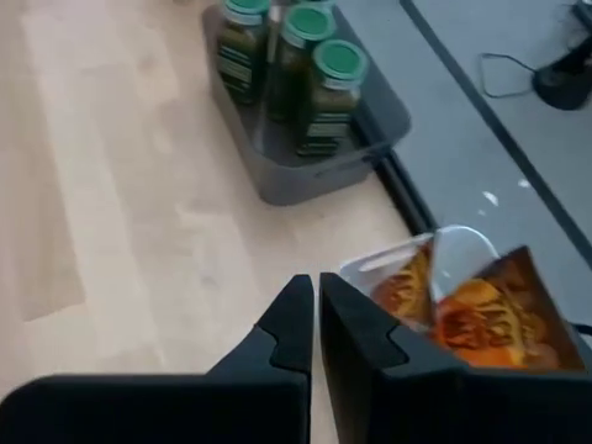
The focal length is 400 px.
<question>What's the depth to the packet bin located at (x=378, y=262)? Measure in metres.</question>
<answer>around 0.304 m</answer>
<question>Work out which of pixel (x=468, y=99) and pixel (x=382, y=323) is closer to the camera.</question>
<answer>pixel (x=382, y=323)</answer>
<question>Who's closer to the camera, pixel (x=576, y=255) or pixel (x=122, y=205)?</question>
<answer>pixel (x=122, y=205)</answer>
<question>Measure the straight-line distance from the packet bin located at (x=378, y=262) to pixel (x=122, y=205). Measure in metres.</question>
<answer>around 0.231 m</answer>
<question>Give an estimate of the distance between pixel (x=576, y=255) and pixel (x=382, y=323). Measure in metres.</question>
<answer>around 1.699 m</answer>
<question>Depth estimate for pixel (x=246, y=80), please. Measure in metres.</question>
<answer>around 0.394 m</answer>
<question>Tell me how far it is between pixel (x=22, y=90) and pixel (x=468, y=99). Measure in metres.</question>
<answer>around 1.721 m</answer>
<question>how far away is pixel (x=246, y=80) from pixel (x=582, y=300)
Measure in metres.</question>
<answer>around 1.474 m</answer>
